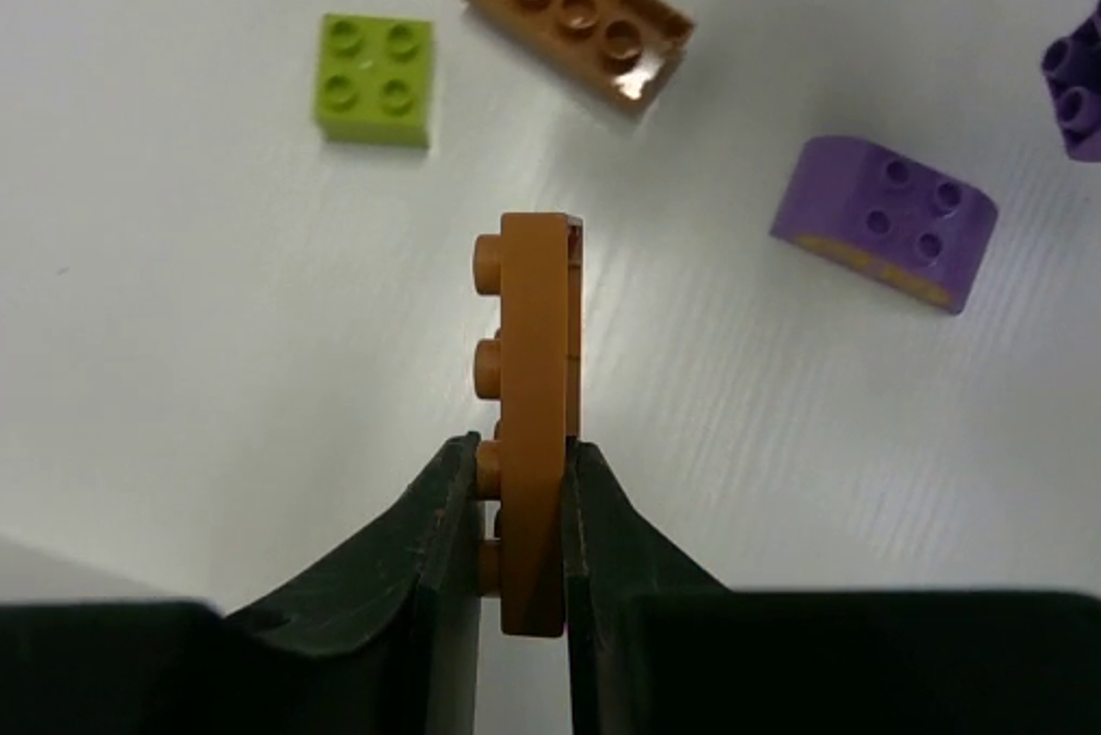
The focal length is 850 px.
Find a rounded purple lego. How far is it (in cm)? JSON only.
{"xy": [881, 222], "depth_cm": 24.1}
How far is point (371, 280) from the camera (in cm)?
25.1
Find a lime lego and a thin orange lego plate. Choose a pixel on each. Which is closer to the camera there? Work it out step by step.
Lime lego: pixel (378, 76), depth ≈ 24.0 cm
Thin orange lego plate: pixel (536, 343), depth ≈ 12.1 cm
Comparison: 12.1 < 24.0
Closer: thin orange lego plate
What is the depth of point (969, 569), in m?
0.250
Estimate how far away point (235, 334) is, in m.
0.248
